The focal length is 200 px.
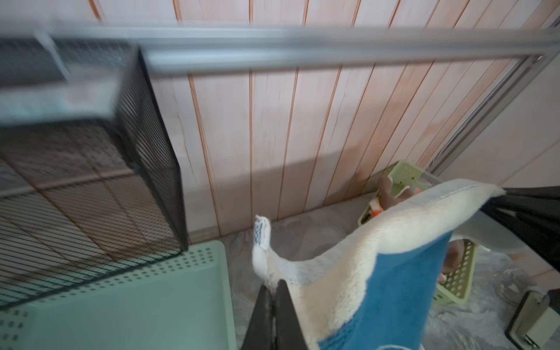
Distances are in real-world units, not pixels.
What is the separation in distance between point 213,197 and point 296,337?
0.336 metres

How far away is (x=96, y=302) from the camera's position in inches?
13.79

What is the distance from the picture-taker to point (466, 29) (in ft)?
1.056

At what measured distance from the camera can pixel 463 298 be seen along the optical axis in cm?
34.0

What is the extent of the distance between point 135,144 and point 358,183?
1.809 ft

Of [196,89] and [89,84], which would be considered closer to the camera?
[89,84]

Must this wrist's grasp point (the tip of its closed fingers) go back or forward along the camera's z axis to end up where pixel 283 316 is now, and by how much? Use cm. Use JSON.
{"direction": "back", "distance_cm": 2.4}

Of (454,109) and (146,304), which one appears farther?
(454,109)

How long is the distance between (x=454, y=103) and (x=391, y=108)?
20.5 centimetres

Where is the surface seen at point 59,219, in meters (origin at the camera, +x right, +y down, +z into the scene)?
(-0.311, 0.053, 0.283)

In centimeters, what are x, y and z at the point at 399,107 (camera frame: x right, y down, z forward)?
(26.0, -14.2, 40.9)

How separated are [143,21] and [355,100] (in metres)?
0.318

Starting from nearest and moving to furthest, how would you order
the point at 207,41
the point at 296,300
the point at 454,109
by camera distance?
1. the point at 296,300
2. the point at 207,41
3. the point at 454,109

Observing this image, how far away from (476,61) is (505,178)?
321 mm

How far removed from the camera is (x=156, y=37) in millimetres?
176

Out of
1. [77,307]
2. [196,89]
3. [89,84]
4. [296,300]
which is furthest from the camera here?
[77,307]

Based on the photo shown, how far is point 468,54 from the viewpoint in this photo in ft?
1.028

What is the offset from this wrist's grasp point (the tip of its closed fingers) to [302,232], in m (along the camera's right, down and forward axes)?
(0.070, 0.071, 0.386)

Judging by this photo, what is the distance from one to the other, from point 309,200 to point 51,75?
1.533ft

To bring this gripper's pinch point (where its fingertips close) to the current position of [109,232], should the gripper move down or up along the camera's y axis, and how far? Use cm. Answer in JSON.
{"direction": "down", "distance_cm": 3.3}

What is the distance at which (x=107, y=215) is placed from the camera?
1.014 feet

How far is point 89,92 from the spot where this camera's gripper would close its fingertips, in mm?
156

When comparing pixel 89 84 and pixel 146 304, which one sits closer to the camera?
pixel 89 84

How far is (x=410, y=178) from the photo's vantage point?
1.867 feet

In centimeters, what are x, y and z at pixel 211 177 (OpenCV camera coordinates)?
(-10.9, -0.3, 34.0)

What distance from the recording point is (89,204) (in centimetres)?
28.6

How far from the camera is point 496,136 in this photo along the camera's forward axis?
518mm
